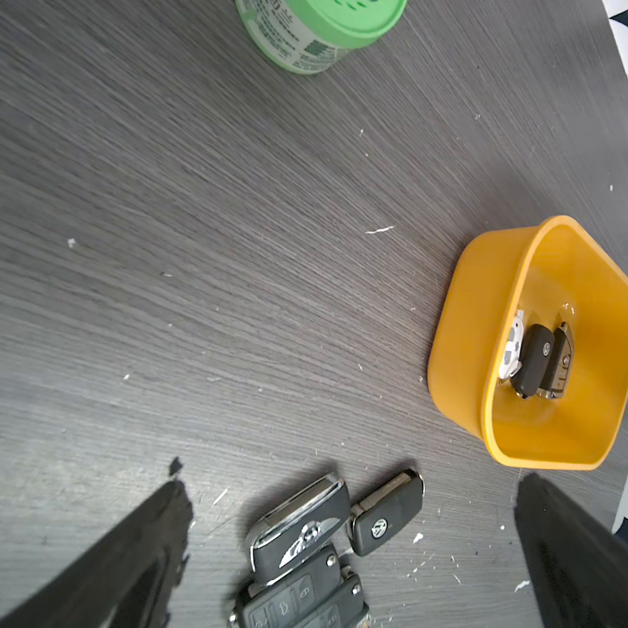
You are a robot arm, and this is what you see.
Query: Toward the black three-button car key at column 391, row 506 in the image: is the green-lidded jar moved up or down?
Result: Down.
Query: From the camera's view, does the black three-button car key sit left or right of the gripper?
Result: Right.
Query: Is the gripper to the left or right of the green-lidded jar in the image?
Result: Right.
Query: Against the black three-button car key as a reference, what is the depth of the green-lidded jar relative to the camera? Answer farther or closer.
Result: Closer.
